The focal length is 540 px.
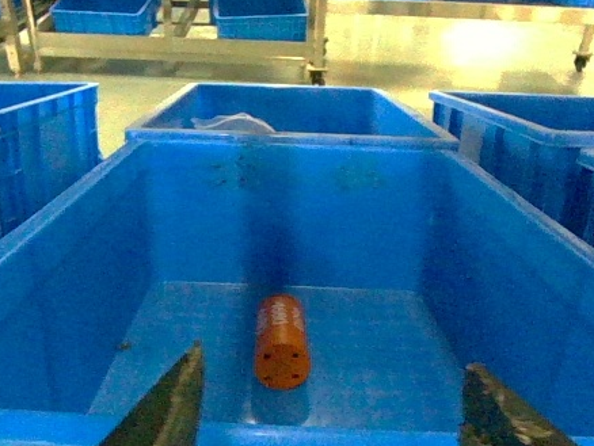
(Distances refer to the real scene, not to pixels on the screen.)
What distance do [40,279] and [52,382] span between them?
66 millimetres

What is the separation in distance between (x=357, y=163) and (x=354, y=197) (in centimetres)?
3.5

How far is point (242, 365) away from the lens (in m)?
0.458

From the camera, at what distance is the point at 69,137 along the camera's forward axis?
85.3cm

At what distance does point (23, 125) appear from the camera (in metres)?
0.687

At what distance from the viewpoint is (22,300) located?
0.272 meters

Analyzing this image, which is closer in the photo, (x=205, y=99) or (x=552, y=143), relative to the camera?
(x=552, y=143)

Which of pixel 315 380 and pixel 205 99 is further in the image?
pixel 205 99

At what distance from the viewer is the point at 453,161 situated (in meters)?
0.517

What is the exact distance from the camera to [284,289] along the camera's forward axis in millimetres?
582

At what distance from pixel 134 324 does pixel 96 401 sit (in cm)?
11.2

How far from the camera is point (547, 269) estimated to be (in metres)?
0.336

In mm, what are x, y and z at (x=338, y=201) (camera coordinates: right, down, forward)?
(41, -22, 562)

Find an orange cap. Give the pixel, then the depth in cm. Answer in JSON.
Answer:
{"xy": [281, 342], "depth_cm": 41.5}

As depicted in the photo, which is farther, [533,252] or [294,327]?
[294,327]

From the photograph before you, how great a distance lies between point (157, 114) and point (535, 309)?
471mm

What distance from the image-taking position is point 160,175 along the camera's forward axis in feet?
1.781

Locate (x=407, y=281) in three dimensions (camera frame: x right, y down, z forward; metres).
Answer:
(0.118, 0.063, 0.590)
